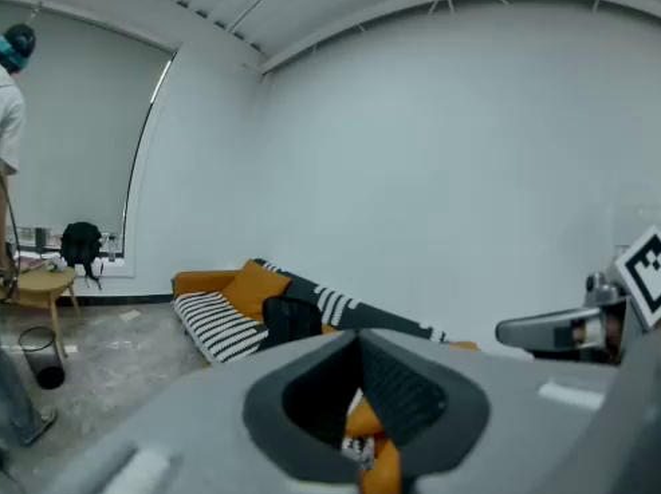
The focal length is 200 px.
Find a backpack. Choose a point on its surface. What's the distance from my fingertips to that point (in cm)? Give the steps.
Where the fingertips would meet: pixel (360, 327), depth ≈ 11.0 cm
Backpack: pixel (292, 317), depth ≈ 66.3 cm
Forward = object depth - fingertip depth = 66.3 - 11.0 = 55.3 cm
Right of the fingertips ≈ -19.4 cm
Down from the fingertips ≈ 23.9 cm
Distance = √(forward² + right² + down²) = √(55.3² + (-19.4)² + 23.9²) = 63.3 cm
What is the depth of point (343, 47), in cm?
138.1
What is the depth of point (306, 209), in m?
1.398
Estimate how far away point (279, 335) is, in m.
0.624
